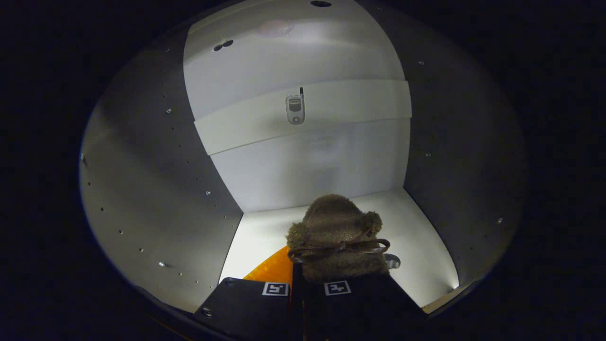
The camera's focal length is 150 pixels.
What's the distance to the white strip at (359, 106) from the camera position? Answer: About 7.4 in
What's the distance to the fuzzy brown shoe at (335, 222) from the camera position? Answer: About 4.9 in
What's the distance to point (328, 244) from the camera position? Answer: About 4.1 in
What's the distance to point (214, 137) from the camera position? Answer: About 8.2 in
